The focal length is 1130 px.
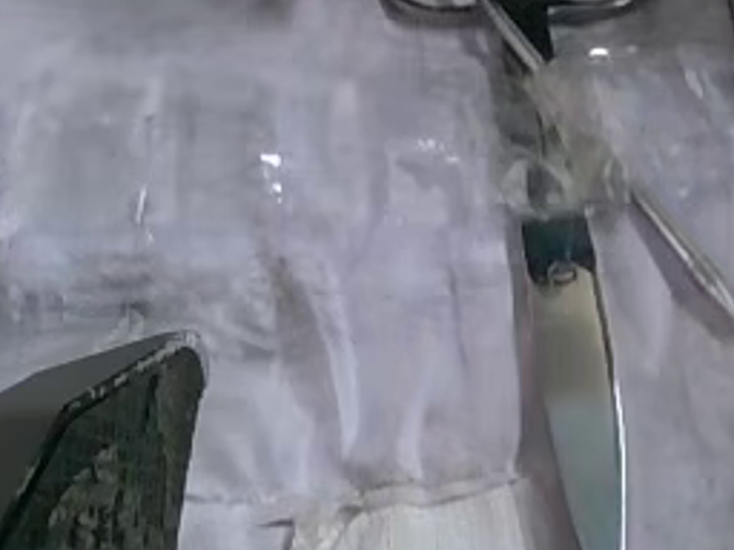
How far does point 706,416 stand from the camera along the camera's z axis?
0.12 meters

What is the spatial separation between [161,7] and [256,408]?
0.08 meters

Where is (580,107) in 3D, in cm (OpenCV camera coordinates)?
(3.0, -2.3, 15.6)

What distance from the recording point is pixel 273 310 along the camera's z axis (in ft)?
0.43

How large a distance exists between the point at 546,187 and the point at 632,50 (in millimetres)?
34

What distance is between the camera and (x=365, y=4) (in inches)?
7.06

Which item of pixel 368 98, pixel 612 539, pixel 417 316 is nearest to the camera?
pixel 612 539

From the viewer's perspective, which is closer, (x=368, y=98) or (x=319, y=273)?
(x=319, y=273)

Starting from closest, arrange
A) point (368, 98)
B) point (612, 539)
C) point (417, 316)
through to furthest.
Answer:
point (612, 539) → point (417, 316) → point (368, 98)

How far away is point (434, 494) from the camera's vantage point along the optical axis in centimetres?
11.4

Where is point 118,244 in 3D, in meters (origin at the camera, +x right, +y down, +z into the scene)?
(-0.030, -0.004, 0.141)

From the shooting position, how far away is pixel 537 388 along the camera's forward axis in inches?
4.82

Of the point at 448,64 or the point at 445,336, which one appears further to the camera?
the point at 448,64

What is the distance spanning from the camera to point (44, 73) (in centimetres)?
16.7

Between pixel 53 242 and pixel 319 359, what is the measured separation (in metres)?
0.04

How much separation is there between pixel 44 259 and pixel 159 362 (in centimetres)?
5.6

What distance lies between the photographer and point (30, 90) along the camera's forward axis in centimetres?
16.5

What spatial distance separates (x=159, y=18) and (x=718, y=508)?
112 millimetres

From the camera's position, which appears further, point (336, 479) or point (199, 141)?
point (199, 141)

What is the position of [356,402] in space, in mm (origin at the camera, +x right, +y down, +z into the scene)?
(-1, 14, 123)

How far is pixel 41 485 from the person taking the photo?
0.07 meters

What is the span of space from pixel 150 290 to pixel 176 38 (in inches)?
2.03

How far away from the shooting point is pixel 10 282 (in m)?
0.14
